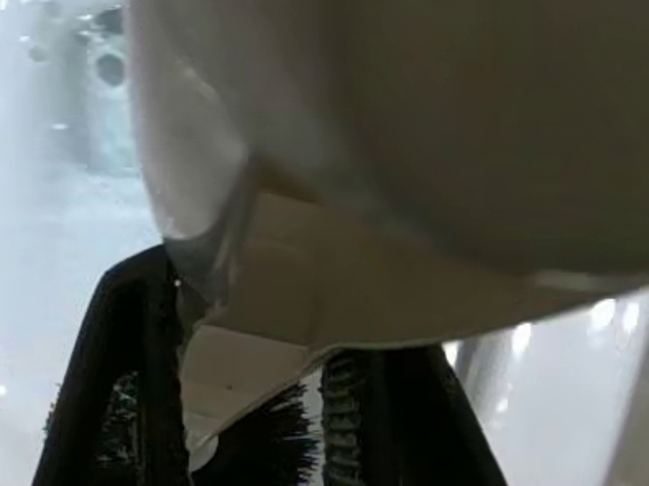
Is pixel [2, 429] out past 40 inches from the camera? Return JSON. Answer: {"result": false}
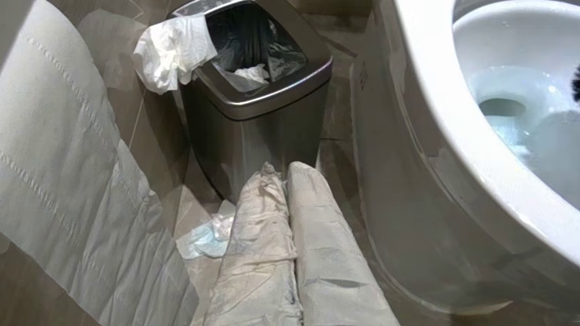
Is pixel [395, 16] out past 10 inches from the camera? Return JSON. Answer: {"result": true}
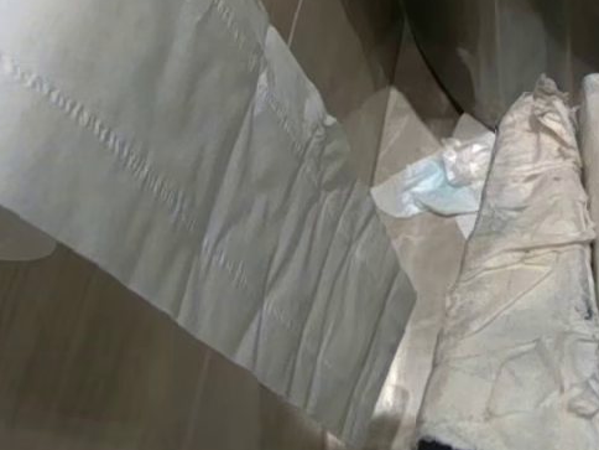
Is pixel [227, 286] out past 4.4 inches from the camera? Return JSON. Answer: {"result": true}
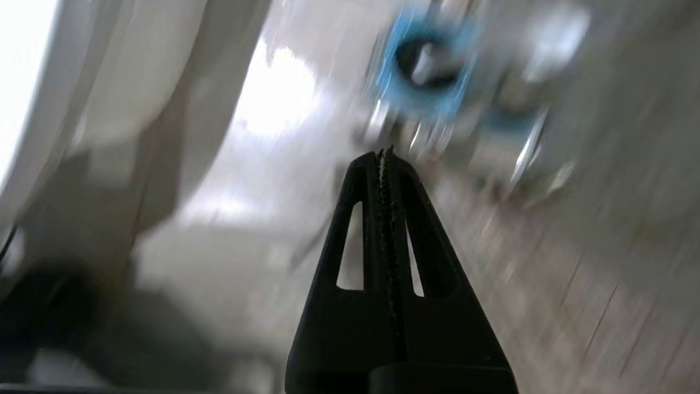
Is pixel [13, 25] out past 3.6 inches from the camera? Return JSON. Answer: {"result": true}
